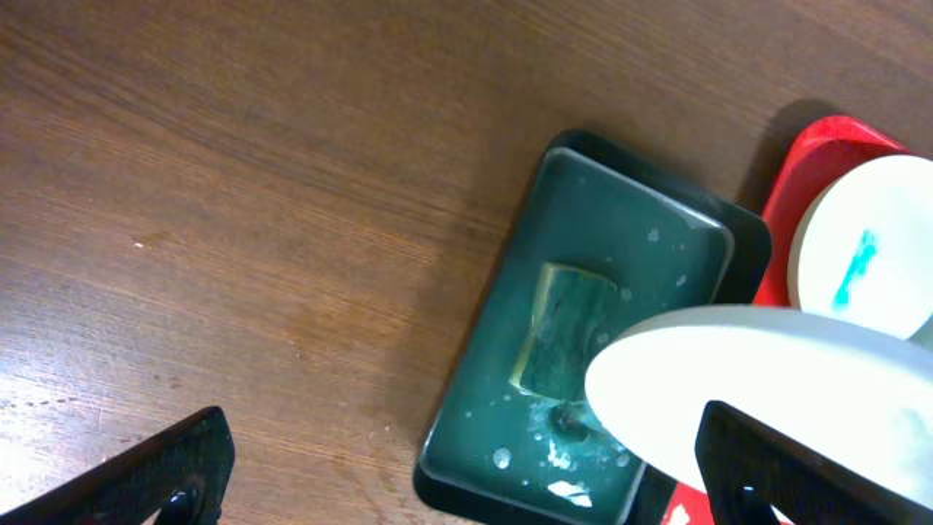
As seen in the photo, from the gripper the green sponge at (561, 328) is off to the right.
In camera directions, the green sponge at (561, 328) must be moved to the dark tray at (585, 263) by 2.0 cm right, 4.8 cm up and 1.0 cm forward.
